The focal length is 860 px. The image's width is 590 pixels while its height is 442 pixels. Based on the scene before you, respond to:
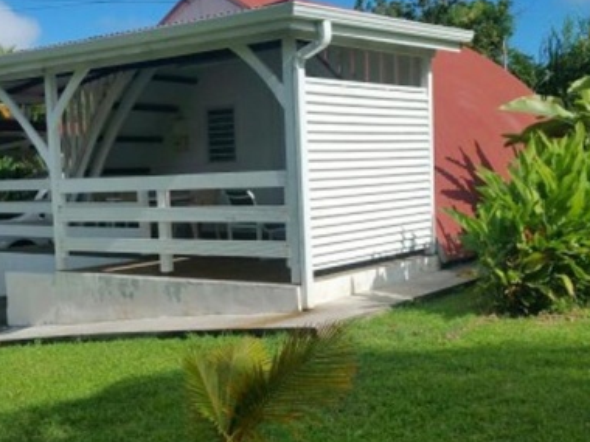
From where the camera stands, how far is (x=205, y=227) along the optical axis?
12621 millimetres

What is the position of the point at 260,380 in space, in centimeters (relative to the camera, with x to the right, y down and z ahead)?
(-15, 66, 358)

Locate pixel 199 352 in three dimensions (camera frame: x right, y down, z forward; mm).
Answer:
(-431, 594, 3859)

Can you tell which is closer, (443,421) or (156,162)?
(443,421)

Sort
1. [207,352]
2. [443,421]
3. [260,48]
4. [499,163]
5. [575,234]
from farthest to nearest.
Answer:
[499,163]
[260,48]
[575,234]
[443,421]
[207,352]

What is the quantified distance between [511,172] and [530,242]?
3.00 feet

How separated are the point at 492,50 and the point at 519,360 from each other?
2811 centimetres

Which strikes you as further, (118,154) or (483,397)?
(118,154)

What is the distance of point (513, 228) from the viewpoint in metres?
7.82

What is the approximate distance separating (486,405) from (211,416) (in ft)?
7.48

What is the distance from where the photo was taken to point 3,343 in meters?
9.20

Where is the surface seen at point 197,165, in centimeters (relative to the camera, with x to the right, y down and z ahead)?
(-149, -86, 1305)

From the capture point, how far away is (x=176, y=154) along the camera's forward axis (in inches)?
526

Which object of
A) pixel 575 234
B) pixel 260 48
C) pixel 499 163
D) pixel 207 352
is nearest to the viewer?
pixel 207 352

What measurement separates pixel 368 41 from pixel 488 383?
4678mm

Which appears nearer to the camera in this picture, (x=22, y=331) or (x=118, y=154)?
(x=22, y=331)

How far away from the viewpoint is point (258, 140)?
1242 cm

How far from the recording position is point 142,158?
1327 centimetres

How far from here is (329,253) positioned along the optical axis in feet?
29.3

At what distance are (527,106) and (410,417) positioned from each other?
20.3 feet

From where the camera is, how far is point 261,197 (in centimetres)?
1200

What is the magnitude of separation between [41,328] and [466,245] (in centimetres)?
500

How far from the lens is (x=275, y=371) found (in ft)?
11.8
